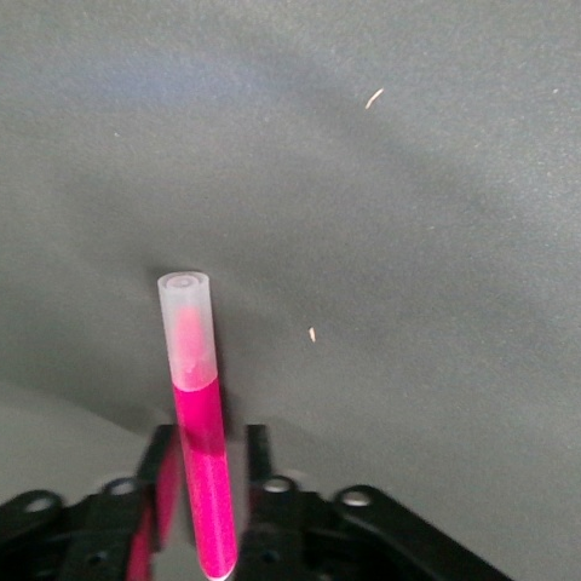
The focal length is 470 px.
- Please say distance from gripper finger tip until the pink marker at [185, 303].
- 64 millimeters away.
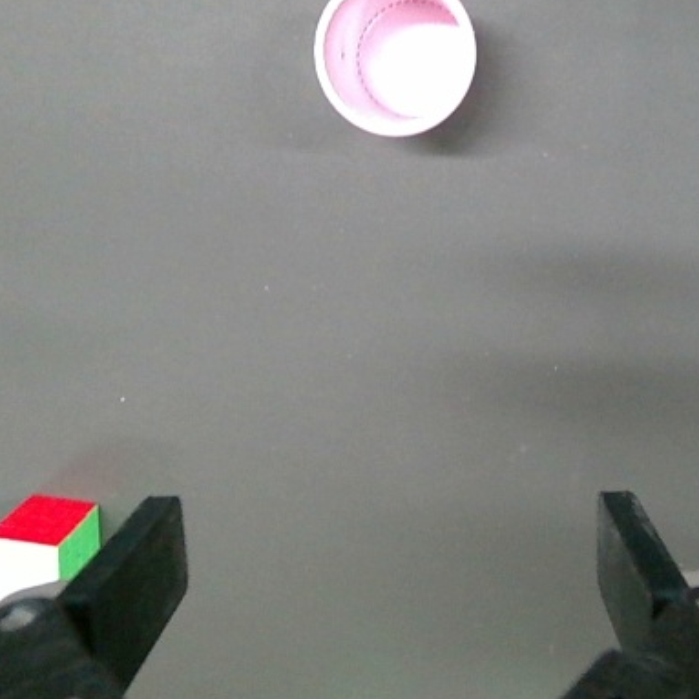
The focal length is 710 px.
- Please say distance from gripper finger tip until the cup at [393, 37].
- 385 millimeters away.
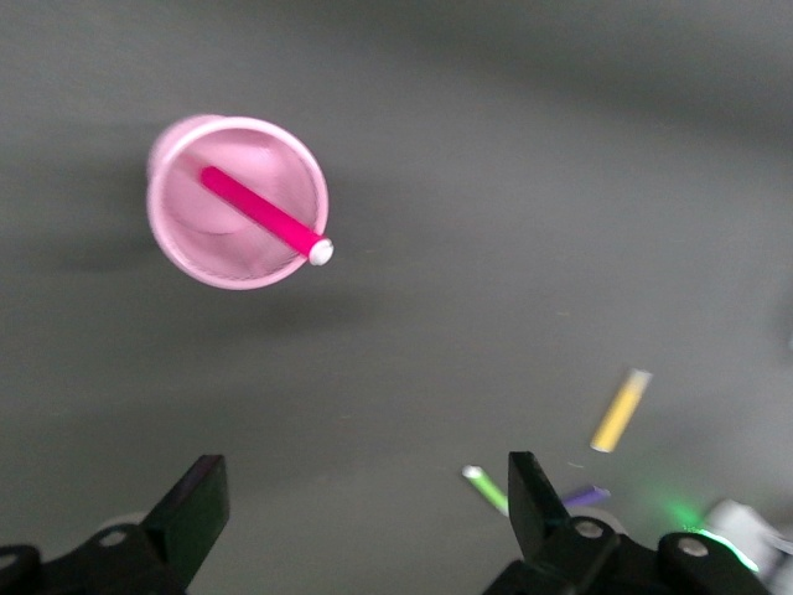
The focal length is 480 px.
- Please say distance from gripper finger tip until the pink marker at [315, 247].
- 125 millimeters away.
